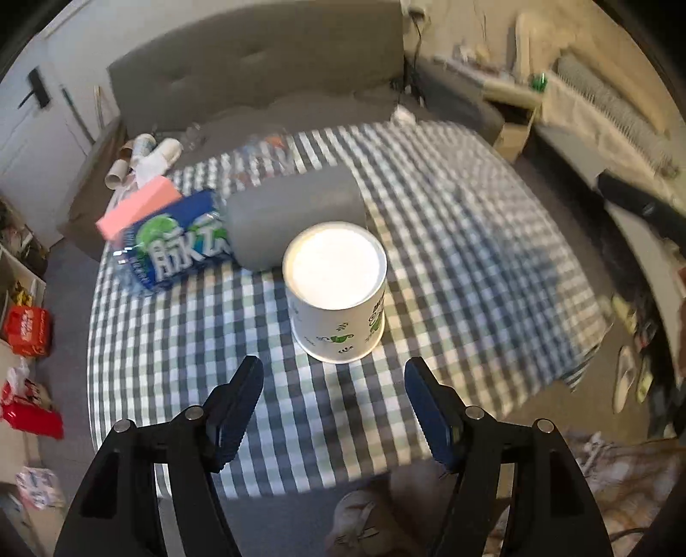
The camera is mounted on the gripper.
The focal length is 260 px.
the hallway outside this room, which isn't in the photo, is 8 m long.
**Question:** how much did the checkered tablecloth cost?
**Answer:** i can't tell the price of the tablecloth from a photo.

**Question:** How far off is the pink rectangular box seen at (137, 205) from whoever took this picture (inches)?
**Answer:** 8.4

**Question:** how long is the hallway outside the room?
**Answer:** it's 8 m long

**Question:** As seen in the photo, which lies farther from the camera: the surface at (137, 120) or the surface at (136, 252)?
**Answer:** surface at (137, 120)

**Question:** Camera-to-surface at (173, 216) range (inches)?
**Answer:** 7.2

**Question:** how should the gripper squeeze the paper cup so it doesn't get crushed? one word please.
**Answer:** gently

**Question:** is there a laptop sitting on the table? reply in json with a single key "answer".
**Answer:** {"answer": "no"}

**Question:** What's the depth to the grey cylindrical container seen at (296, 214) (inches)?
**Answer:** 7.1

